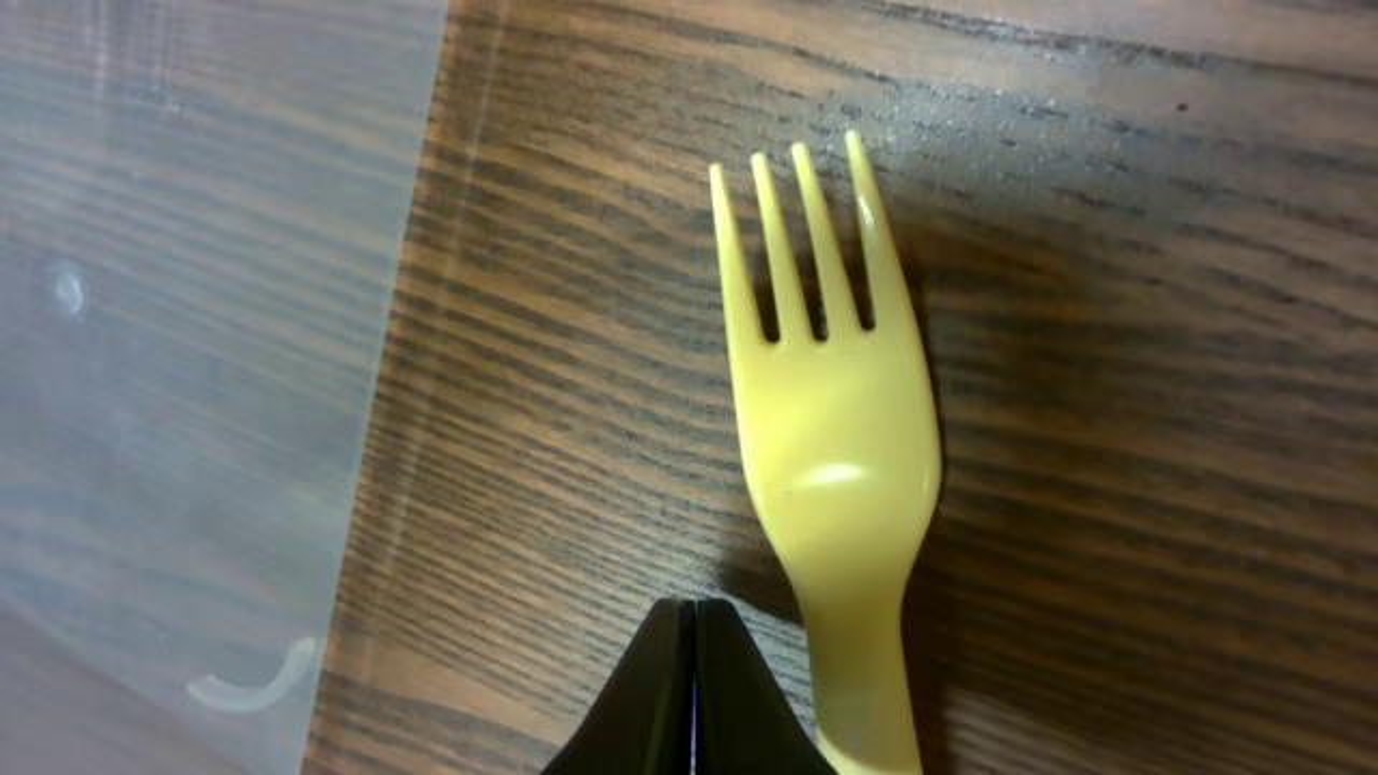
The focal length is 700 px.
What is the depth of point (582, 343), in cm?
10.7
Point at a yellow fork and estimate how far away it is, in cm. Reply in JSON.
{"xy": [834, 395], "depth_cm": 8.9}
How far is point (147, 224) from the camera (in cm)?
13.6
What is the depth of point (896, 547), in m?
0.09
